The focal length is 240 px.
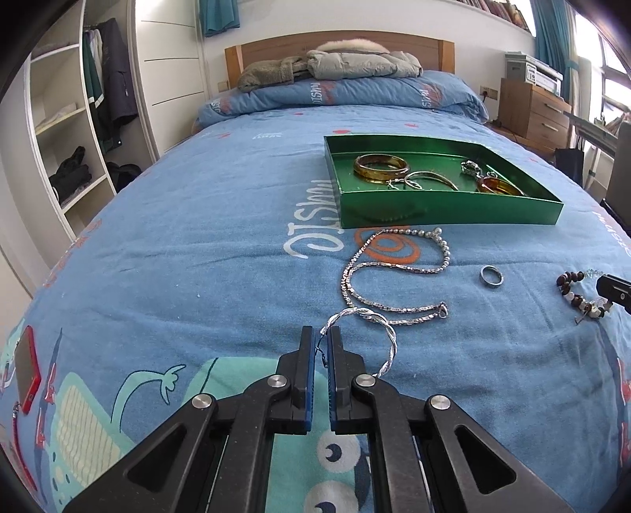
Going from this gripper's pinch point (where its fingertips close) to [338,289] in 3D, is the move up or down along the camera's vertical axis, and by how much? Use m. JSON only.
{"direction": "up", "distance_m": 0.021}

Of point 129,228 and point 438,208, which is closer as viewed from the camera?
point 438,208

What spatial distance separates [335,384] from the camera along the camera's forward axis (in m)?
0.074

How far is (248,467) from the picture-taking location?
0.039 metres

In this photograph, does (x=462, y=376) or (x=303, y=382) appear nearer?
(x=303, y=382)

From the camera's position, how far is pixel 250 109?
992 mm

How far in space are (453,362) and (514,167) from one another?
13.76 inches

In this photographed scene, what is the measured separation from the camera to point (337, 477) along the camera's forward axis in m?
0.085

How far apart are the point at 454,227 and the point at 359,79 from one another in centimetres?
113.4

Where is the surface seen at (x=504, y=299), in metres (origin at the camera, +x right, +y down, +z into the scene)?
(0.136, 0.023, 0.141)

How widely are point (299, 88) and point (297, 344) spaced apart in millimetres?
1223

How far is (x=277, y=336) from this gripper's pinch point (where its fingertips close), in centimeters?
3.0

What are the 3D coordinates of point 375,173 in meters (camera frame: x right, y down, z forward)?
(0.067, -0.115, 0.275)

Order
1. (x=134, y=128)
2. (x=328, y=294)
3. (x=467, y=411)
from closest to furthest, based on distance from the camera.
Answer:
(x=467, y=411) → (x=328, y=294) → (x=134, y=128)

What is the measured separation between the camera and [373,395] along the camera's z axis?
6.7 centimetres

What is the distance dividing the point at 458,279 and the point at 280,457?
6.44 inches

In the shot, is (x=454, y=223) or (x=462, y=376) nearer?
(x=462, y=376)

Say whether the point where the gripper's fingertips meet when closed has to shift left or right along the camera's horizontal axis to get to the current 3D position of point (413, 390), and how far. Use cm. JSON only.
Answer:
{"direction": "right", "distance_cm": 5.0}

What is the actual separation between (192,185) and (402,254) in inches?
13.59

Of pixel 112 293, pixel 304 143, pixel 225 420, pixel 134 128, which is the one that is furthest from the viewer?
pixel 134 128

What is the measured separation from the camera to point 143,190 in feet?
1.316

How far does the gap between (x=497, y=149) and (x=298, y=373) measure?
725mm

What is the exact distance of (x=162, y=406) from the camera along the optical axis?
110mm

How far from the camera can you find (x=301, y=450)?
9.6 centimetres

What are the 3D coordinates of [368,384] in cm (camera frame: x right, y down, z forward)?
(1.5, 3.7, 7.1)

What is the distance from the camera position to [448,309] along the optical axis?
0.144 meters

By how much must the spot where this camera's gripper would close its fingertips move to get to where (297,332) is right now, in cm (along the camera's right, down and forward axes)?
(-1.4, 0.4, 1.3)
